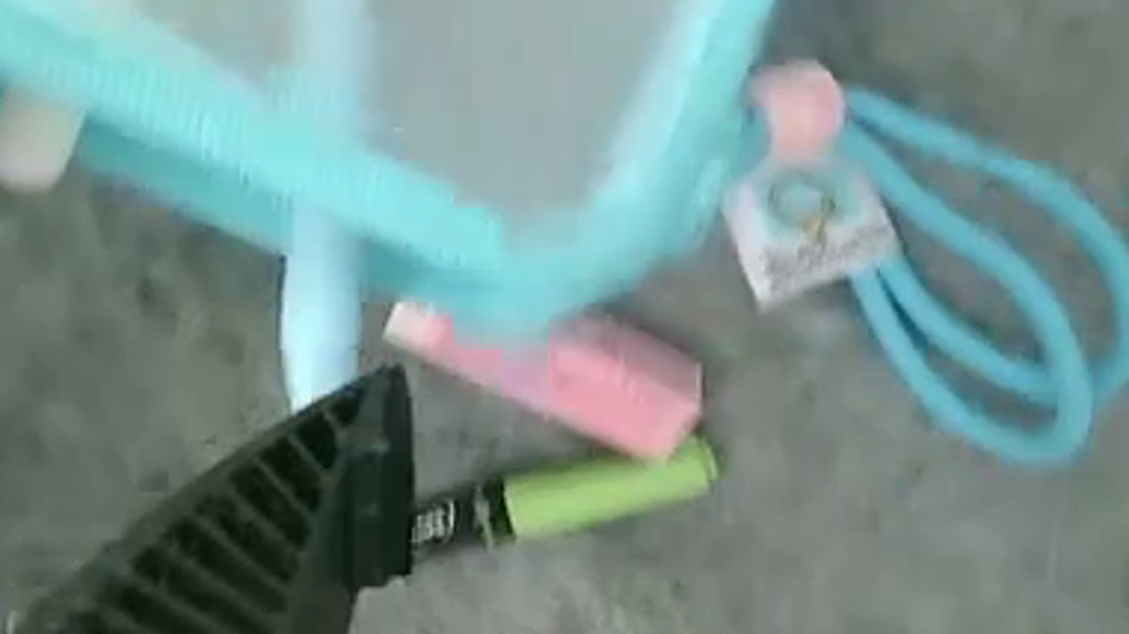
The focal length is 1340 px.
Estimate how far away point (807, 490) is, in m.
0.27
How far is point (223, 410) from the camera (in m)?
0.27
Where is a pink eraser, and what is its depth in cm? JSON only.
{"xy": [546, 368], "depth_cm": 25.2}
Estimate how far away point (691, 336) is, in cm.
26.4
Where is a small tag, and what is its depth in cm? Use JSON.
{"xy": [795, 220], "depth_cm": 25.5}
